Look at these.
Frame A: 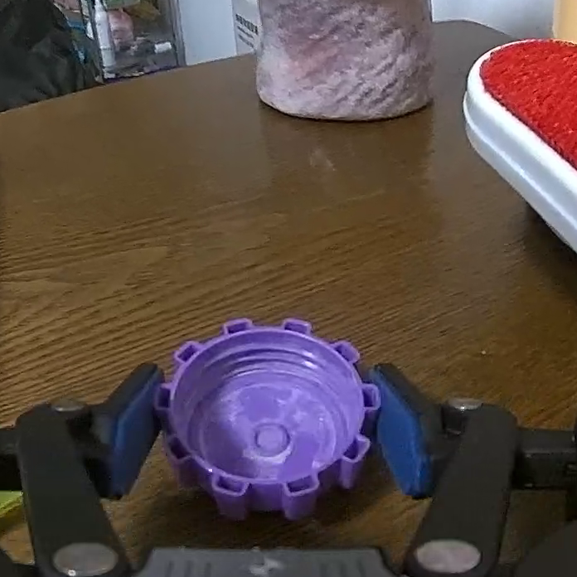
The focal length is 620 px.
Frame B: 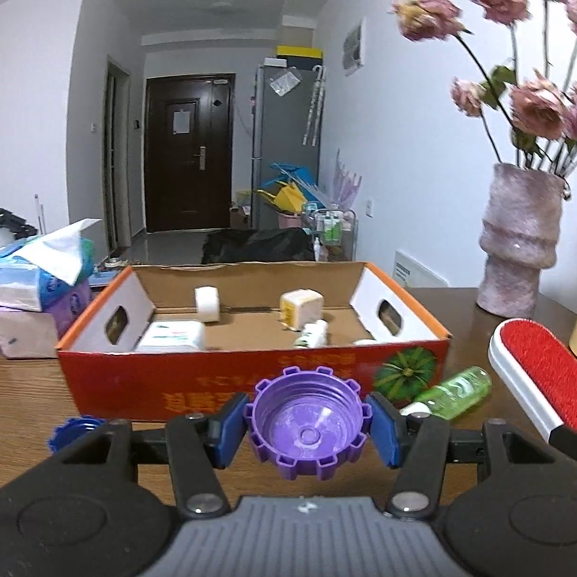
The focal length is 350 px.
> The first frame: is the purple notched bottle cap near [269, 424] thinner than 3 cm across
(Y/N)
N
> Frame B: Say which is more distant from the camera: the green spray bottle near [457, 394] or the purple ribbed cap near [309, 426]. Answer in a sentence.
Comparing the green spray bottle near [457, 394] with the purple ribbed cap near [309, 426], the object at greater depth is the green spray bottle.
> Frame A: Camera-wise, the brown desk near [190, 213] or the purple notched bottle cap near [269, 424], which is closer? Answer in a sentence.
The nearer to the camera, of the brown desk near [190, 213] and the purple notched bottle cap near [269, 424], is the purple notched bottle cap.
